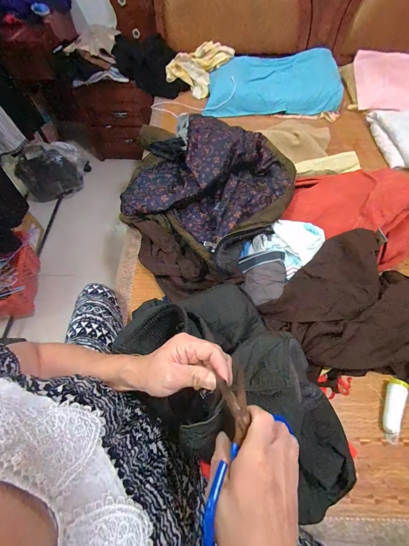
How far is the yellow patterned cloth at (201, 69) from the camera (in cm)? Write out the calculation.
Edges: (229, 47), (194, 98)
Actual size ≈ 33.9 cm
Apparent size = √((229 - 194)² + (98 - 47)²) = 62 px
Focal length ≈ 250 px
Depth = focal length × actual size / apparent size = 250 × 33.9 / 62 = 136.7 cm
